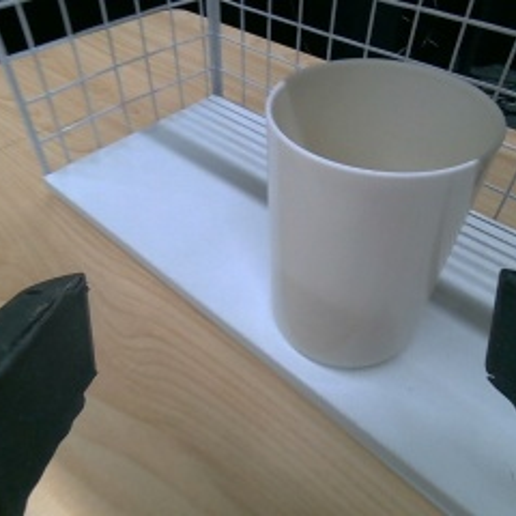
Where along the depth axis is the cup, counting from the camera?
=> approximately 12.9 cm
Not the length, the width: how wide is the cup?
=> approximately 6.0 cm
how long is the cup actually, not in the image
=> approximately 11.6 cm
